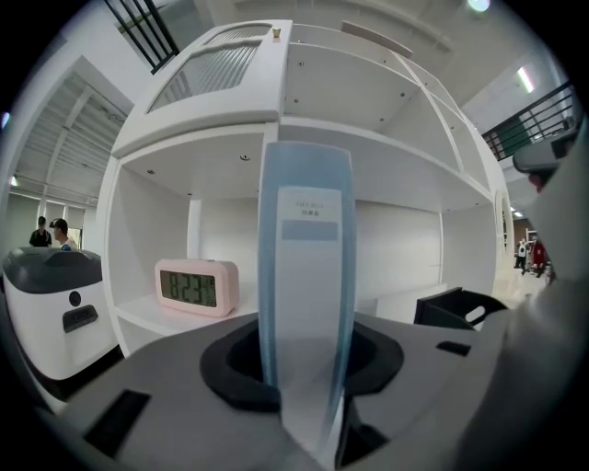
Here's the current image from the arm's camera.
### What is the Euclidean distance between the surface at (270, 311) and the surface at (273, 327)?
0.4 inches

### 6 inches — is the surface at (310, 265) closer than that to the camera? Reply YES or NO.
YES

### So how far away from us is the surface at (332, 312) in this picture?
2.5 inches

### What distance separates the surface at (329, 335) from the camera?
2.5 inches

### The surface at (367, 169) is how far from the camera?
8.9 inches

### Work out how far the surface at (375, 129) is from the camera's viewpoint.
16.5 inches

### camera to the surface at (270, 311) distance pls
2.5 inches

